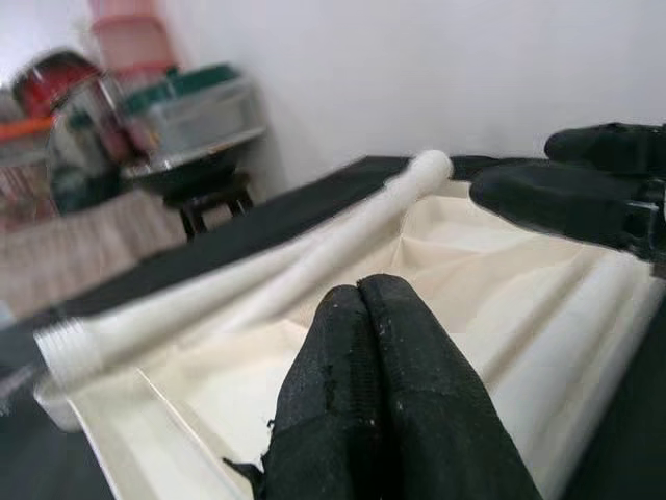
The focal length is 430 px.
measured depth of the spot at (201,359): 35.8 cm
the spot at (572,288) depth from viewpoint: 32.9 cm
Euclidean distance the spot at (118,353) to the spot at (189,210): 84.5 cm
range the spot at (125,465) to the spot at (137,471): 1.1 cm
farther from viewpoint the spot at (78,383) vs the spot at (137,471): the spot at (78,383)
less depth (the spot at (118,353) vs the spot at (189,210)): the spot at (118,353)
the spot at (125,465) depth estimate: 26.7 cm
